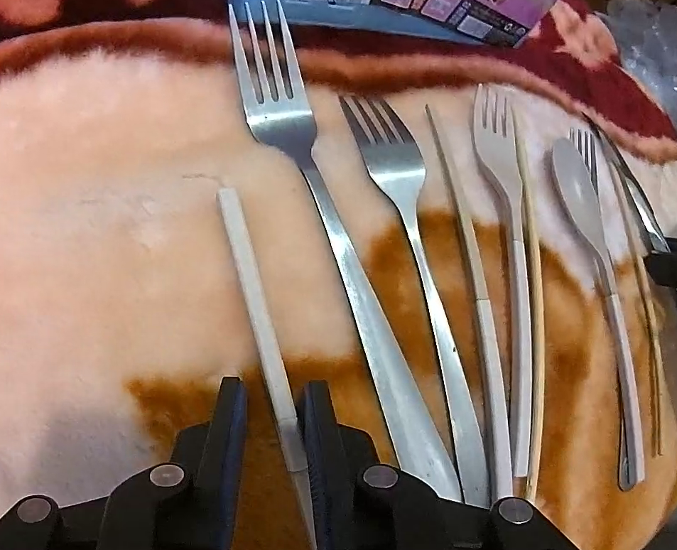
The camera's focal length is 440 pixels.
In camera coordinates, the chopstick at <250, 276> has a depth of 13 cm.
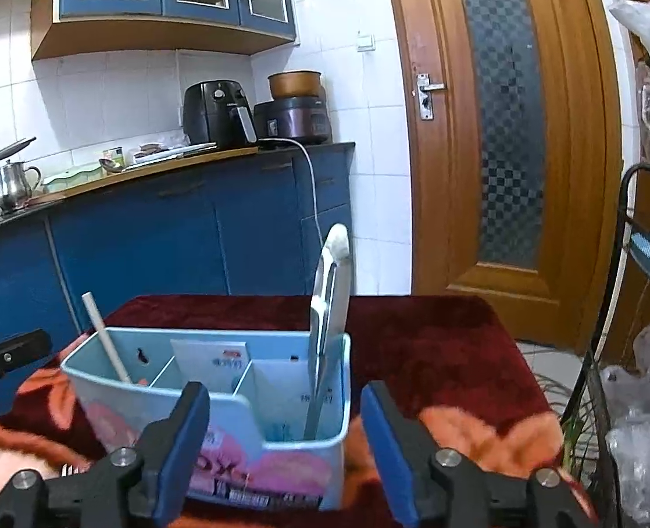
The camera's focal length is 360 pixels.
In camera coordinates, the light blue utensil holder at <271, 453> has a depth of 18 cm.
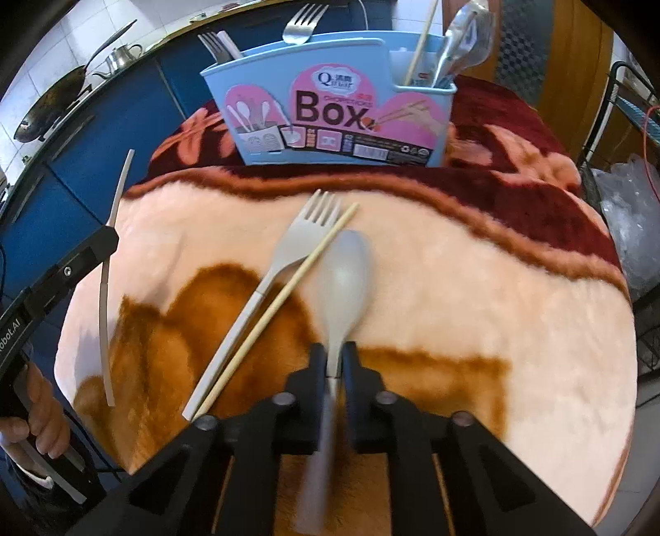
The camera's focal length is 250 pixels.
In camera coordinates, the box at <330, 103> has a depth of 14 cm.
